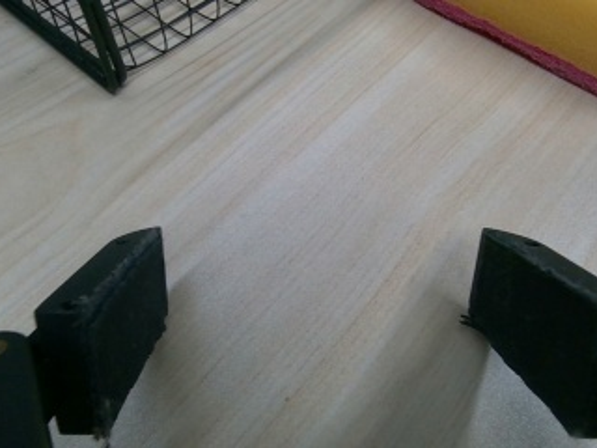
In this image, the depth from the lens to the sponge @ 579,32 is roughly 138 millimetres.
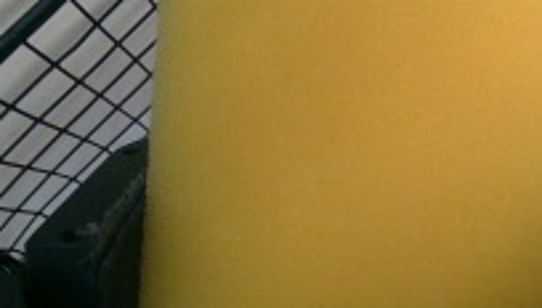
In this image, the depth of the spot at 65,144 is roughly 188 millimetres.
